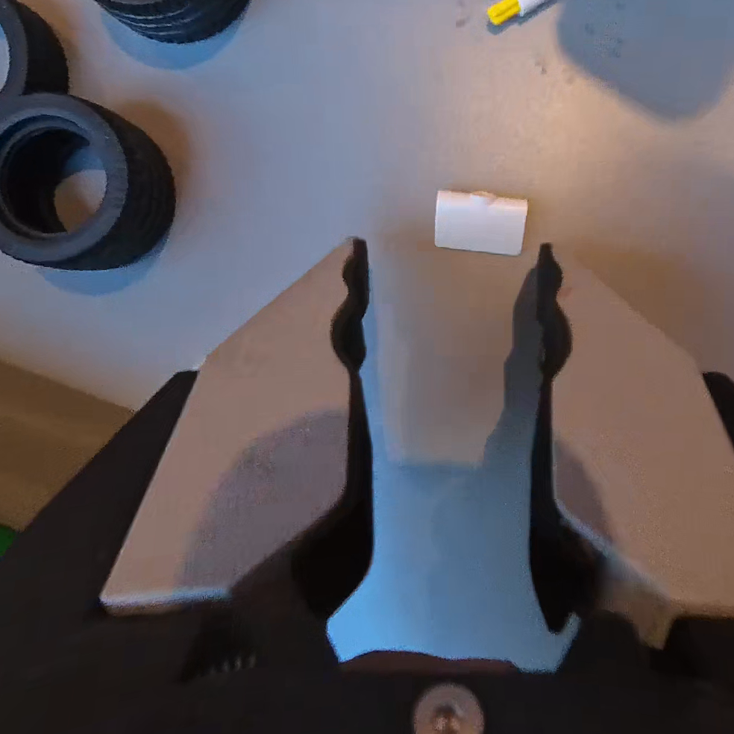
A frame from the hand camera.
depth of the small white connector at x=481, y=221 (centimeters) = 15.4
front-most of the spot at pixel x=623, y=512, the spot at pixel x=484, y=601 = spot at pixel x=623, y=512
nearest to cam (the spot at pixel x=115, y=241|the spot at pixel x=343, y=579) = spot at pixel x=343, y=579
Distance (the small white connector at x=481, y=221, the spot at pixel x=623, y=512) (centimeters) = 10.1
